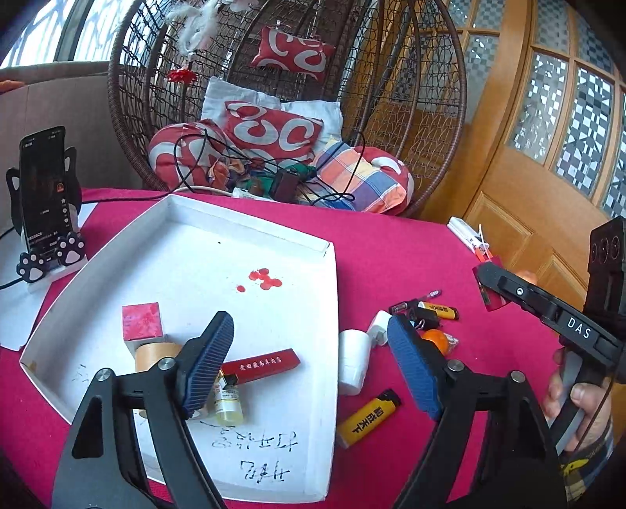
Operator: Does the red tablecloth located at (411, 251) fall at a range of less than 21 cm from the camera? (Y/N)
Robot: N
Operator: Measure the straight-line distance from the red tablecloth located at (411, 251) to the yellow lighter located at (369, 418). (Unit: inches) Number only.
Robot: 14.8
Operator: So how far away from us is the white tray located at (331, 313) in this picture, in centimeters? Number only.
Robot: 23.5
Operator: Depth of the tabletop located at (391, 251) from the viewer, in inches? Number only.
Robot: 17.8
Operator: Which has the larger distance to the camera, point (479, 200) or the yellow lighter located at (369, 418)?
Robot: point (479, 200)
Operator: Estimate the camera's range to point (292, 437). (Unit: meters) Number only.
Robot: 0.154
